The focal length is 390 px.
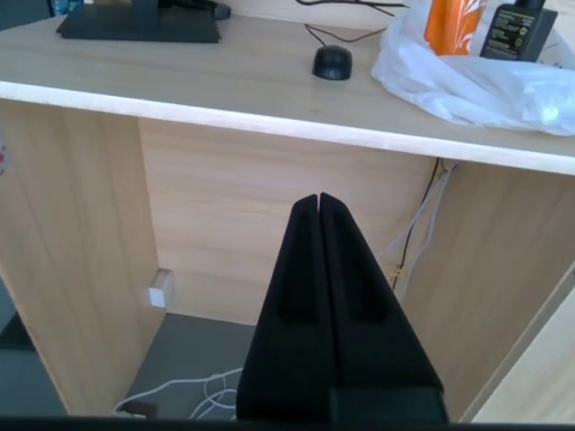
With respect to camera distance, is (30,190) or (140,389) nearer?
(30,190)

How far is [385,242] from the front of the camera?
0.99m

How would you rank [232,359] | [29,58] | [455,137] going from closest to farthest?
[455,137]
[29,58]
[232,359]

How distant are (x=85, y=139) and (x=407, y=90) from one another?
552 mm

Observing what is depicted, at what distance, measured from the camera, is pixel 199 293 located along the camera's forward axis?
3.831 feet

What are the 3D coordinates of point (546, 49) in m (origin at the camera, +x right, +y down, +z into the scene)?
(0.342, -0.219, 0.516)

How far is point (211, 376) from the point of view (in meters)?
1.09

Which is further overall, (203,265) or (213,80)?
(203,265)

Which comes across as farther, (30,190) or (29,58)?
(30,190)

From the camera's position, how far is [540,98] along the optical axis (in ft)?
1.10

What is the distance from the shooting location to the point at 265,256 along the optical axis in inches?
41.69

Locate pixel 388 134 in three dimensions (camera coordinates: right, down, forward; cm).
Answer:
(9.4, -7.5, 36.9)

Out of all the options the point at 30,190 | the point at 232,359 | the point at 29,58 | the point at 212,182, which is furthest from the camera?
the point at 232,359

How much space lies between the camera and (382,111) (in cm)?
40.9

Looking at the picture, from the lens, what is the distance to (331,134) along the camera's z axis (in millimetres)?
373

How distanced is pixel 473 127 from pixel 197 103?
0.28m

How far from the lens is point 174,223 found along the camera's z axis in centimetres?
101.1

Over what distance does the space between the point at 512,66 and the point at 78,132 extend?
64.4 centimetres

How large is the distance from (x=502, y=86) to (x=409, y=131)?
0.09 m

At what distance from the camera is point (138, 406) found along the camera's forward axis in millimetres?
1017

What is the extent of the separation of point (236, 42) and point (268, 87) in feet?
0.59

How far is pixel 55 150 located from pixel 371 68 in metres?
0.50

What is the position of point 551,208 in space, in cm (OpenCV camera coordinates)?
(33.2, -0.8, 49.0)
